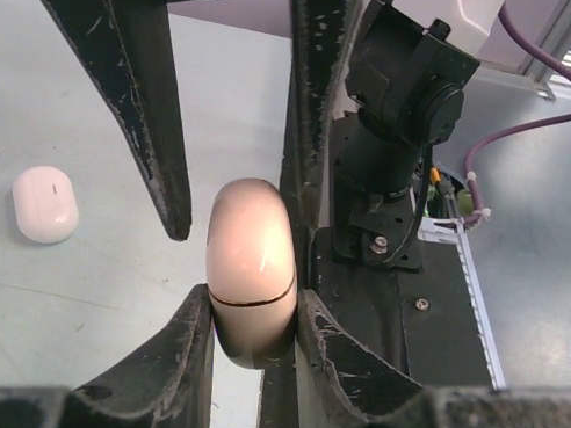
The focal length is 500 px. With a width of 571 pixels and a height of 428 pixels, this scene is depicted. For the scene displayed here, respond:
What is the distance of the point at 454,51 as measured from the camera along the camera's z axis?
0.321 meters

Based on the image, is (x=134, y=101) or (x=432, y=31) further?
(x=432, y=31)

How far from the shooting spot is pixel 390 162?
396 millimetres

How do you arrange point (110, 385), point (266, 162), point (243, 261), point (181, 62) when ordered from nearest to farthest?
1. point (110, 385)
2. point (243, 261)
3. point (266, 162)
4. point (181, 62)

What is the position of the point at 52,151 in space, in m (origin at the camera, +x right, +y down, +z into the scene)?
(-0.191, -0.051, 0.404)

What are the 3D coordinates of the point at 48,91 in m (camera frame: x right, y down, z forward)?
(-0.221, -0.114, 0.460)

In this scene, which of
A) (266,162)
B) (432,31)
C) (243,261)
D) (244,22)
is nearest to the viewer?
(243,261)

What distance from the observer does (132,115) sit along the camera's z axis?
0.123 m

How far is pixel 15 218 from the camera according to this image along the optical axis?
0.347 m

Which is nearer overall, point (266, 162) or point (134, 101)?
point (134, 101)

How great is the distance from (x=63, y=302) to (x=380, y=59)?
0.262m

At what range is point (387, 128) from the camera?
1.219ft

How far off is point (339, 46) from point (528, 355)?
1.031 feet

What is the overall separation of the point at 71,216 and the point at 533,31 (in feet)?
2.037

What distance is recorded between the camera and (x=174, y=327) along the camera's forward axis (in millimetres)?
110

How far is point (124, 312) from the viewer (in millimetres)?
312

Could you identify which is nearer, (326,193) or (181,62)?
(326,193)

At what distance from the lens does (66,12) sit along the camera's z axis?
10.9cm

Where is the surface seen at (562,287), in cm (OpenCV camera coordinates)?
(22.5, 6.0, 40.8)

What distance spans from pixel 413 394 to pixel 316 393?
0.022 meters

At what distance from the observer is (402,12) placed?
33.5 centimetres

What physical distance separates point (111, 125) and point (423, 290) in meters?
0.298

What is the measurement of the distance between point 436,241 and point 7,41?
1.519 ft
